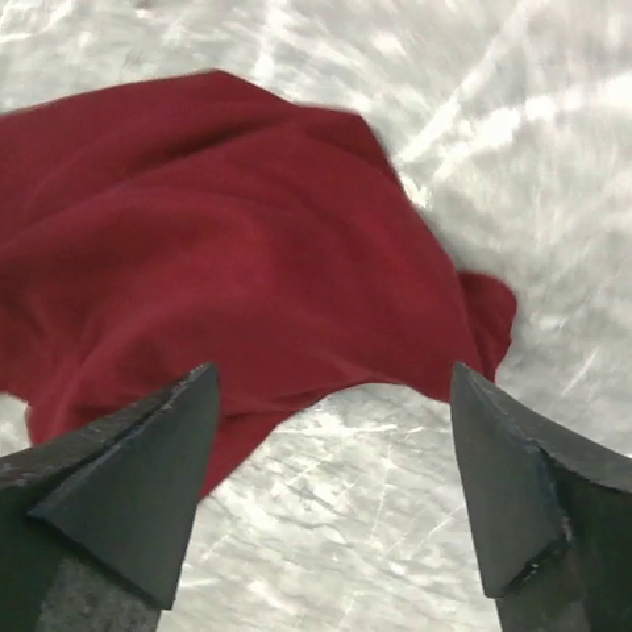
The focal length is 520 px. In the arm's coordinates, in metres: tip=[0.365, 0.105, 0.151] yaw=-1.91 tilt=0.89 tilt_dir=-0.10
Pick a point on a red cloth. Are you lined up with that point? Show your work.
Red cloth: pixel (121, 237)
Spot straight below the gripper: (415, 343)
Error right in the picture ≈ -0.166 m
Error up in the picture ≈ 0.059 m
Picture right, in the arm's axes = (cos(yaw), sin(yaw)) = (cos(-1.91), sin(-1.91)) = (-0.333, -0.943)
Picture up, in the arm's axes = (-sin(yaw), cos(yaw)) = (0.943, -0.333)
Move = error right × picture right + error up × picture up = -0.166 × (-0.333, -0.943) + 0.059 × (0.943, -0.333) = (0.111, 0.137) m
Goal = tip + move = (0.365, 0.105) + (0.111, 0.137) = (0.476, 0.242) m
Length of the move = √(0.111² + 0.137²) = 0.176 m
Lined up (within 0.02 m)? 0.176 ≥ 0.02, so no
